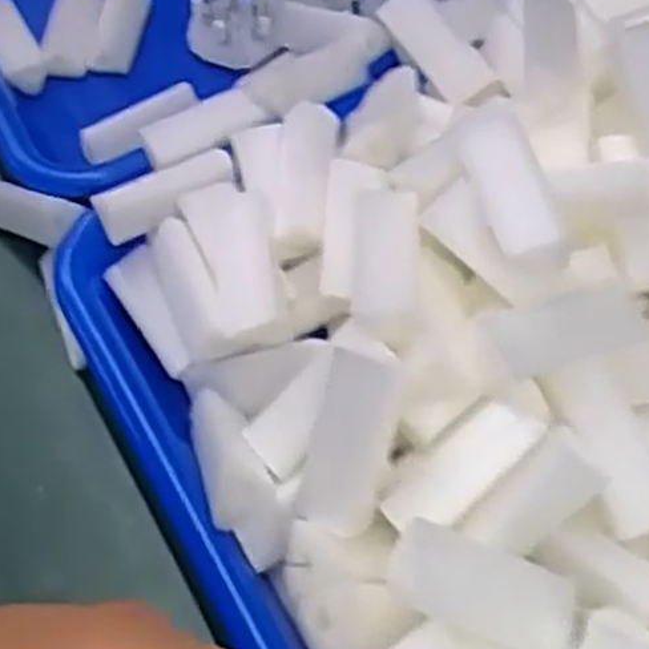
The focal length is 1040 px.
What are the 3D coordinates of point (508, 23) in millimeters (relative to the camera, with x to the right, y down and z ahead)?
(64, -104, 355)

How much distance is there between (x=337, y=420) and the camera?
285 mm

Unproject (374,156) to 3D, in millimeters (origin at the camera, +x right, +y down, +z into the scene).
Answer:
(15, -53, 321)

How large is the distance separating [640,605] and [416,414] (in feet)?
0.226

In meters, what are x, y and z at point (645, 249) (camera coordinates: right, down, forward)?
(0.090, -0.022, 0.303)

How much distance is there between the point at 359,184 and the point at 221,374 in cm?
7.1

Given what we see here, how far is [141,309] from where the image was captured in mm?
329

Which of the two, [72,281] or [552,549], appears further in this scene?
[72,281]

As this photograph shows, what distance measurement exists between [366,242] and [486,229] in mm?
37

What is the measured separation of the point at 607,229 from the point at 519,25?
88 millimetres

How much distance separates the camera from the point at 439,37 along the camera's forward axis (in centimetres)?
36.7

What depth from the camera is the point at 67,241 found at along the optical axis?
338 mm

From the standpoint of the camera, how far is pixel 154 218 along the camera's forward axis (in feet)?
1.085

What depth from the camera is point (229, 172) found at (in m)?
0.333

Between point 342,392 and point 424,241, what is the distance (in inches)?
2.11

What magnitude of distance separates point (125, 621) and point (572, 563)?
0.120 m

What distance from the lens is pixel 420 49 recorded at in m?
0.370

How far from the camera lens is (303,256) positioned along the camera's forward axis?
33.0 cm

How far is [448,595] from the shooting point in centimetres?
26.9
